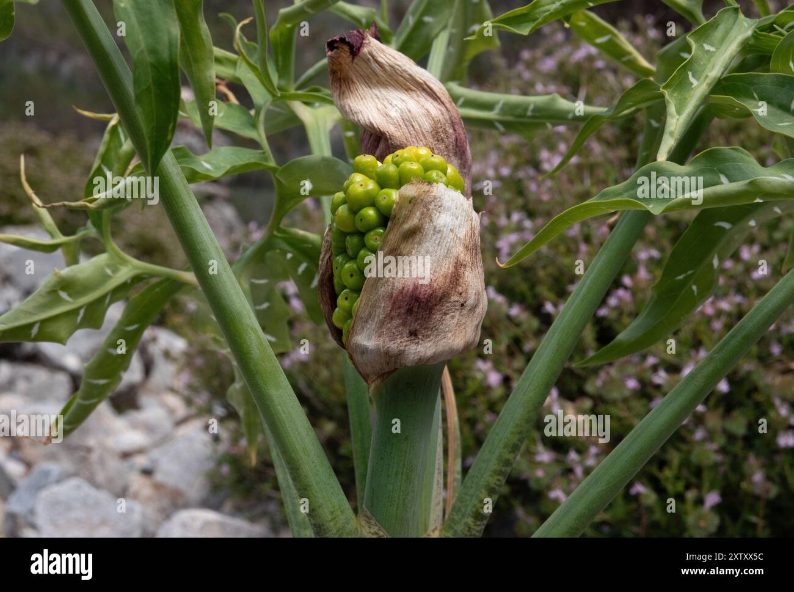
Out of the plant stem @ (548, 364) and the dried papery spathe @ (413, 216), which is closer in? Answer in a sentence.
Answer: When the plant stem @ (548, 364) and the dried papery spathe @ (413, 216) are compared by distance to the camera, the closer is the dried papery spathe.
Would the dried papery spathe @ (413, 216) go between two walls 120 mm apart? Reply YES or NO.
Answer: YES
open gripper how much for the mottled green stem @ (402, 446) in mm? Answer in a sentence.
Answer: For the mottled green stem @ (402, 446), the width is 26 mm.
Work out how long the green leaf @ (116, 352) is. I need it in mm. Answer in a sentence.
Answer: The overall length of the green leaf @ (116, 352) works out to 102 mm.
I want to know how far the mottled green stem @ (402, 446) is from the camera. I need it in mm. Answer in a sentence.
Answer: The camera's distance to the mottled green stem @ (402, 446) comes out to 473 mm.
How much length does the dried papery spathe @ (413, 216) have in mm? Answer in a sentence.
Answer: The longest measurement of the dried papery spathe @ (413, 216) is around 136 mm.
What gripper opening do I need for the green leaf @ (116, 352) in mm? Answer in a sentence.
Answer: The green leaf @ (116, 352) is roughly 19 mm across.
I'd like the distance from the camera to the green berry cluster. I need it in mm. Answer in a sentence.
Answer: From the lens, the green berry cluster is about 448 mm away.
